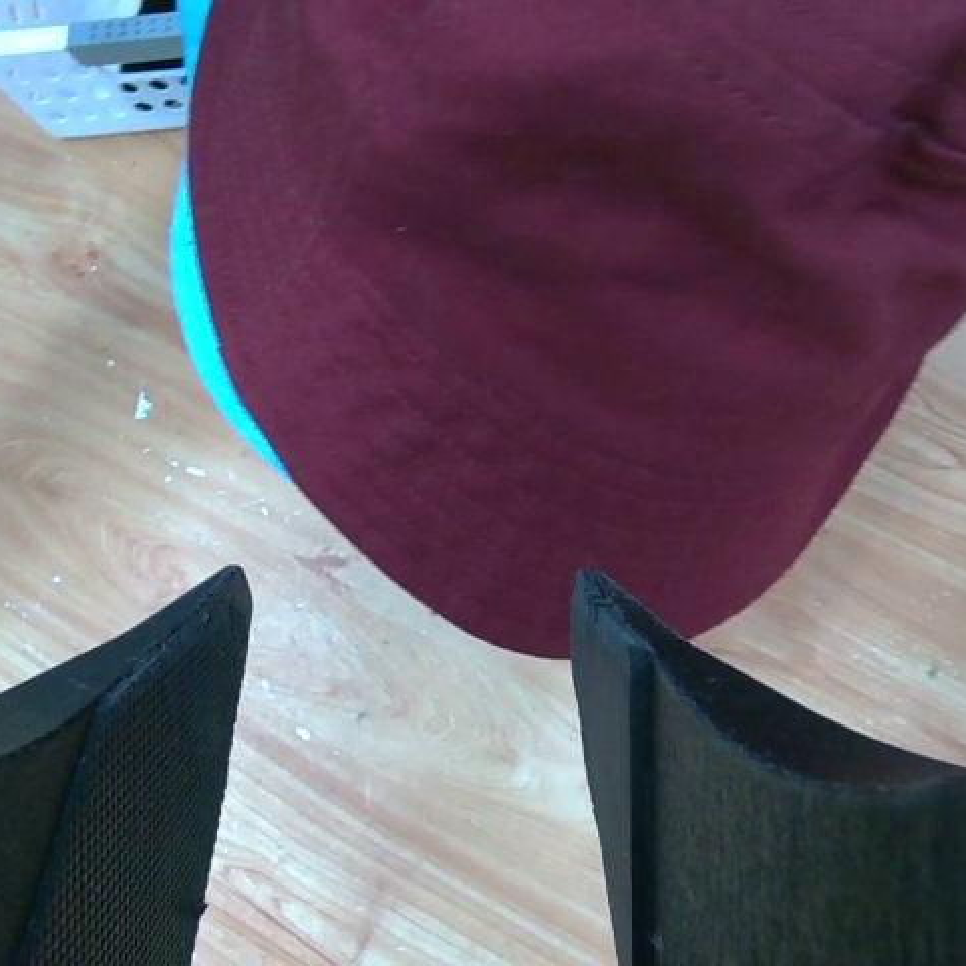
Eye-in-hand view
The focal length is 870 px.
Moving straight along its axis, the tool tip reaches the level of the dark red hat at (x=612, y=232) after 4cm.
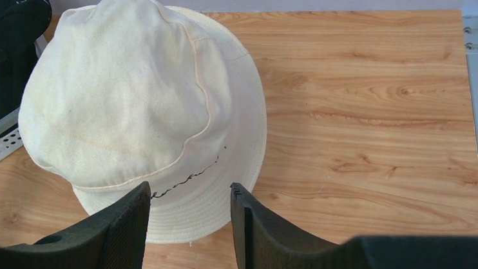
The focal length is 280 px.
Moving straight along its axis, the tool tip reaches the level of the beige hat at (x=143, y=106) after 6cm.
